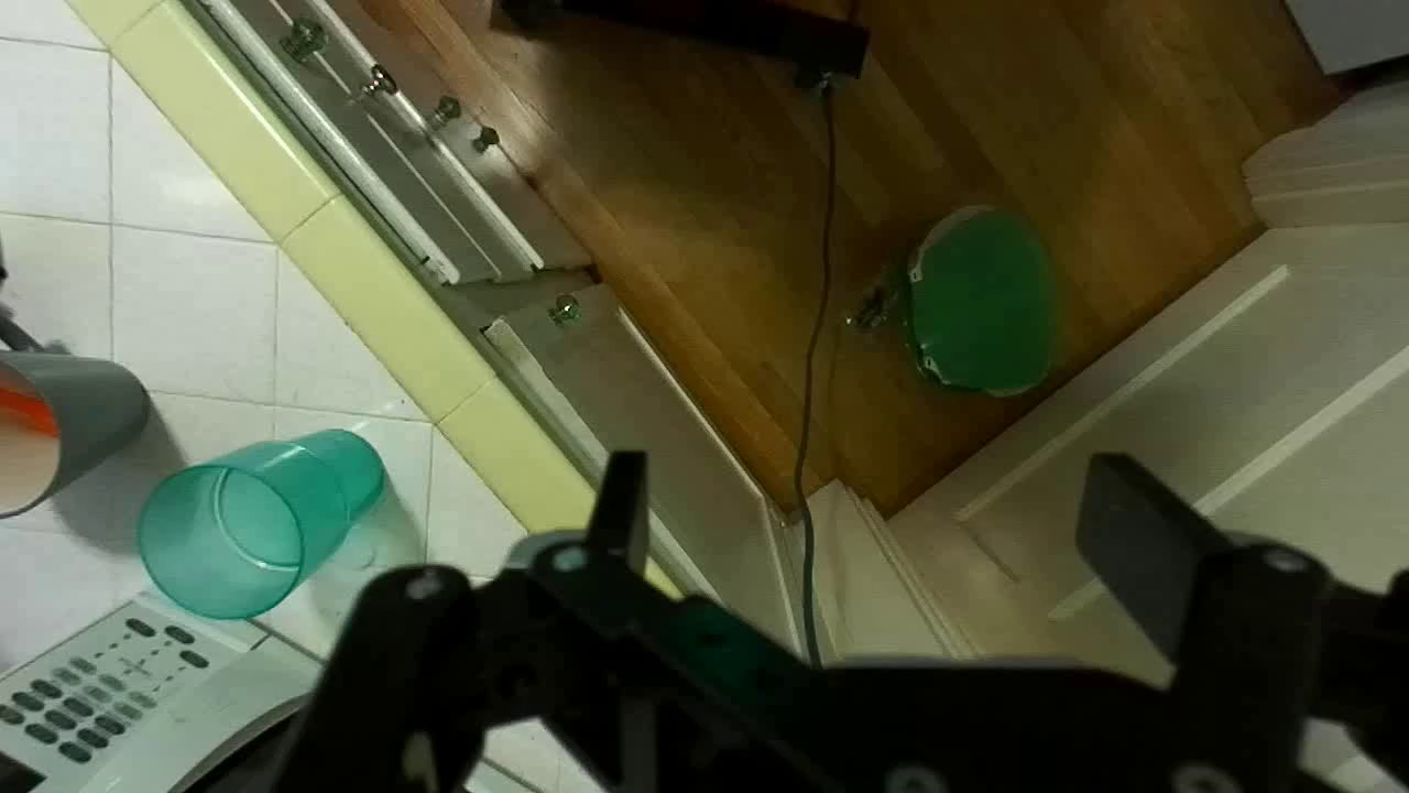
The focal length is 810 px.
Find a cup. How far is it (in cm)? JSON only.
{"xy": [247, 519], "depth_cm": 49.3}
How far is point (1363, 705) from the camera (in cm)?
11.3
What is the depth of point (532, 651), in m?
0.113
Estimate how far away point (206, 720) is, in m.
0.438
